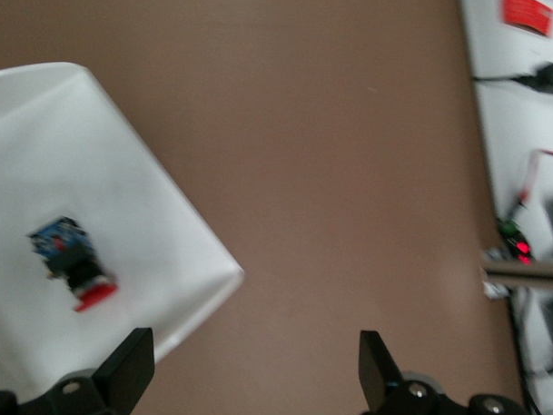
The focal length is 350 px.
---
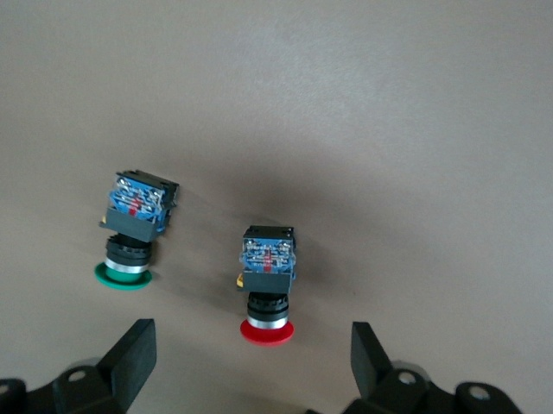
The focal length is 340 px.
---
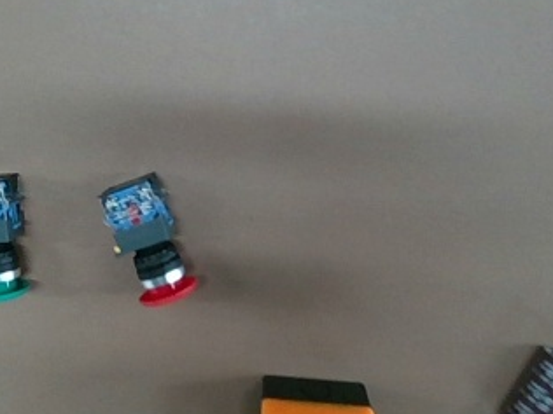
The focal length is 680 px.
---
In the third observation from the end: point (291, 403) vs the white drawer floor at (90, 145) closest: The white drawer floor at (90, 145).
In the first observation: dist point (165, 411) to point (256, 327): 6.1 in.
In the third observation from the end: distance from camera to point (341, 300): 19.9 in.
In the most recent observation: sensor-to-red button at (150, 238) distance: 15.9 in.
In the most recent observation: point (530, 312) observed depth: 17.9 in.
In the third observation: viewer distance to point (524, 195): 17.0 in.
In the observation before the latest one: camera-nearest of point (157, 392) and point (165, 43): Point (165, 43).
